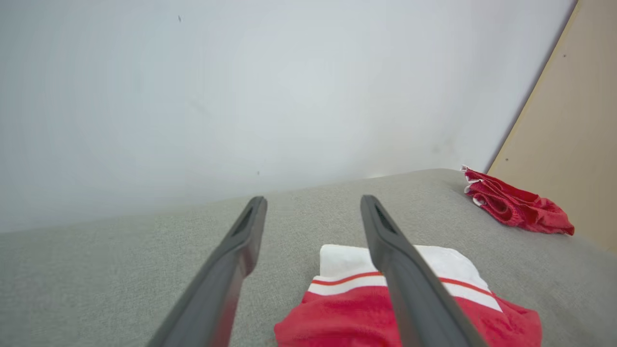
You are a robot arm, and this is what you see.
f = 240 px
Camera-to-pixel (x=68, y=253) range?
10 inches
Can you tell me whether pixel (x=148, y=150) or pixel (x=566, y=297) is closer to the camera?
pixel (x=566, y=297)
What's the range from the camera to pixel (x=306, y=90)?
23 inches
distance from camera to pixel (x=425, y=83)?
28 inches
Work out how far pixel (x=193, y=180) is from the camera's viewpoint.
22 inches
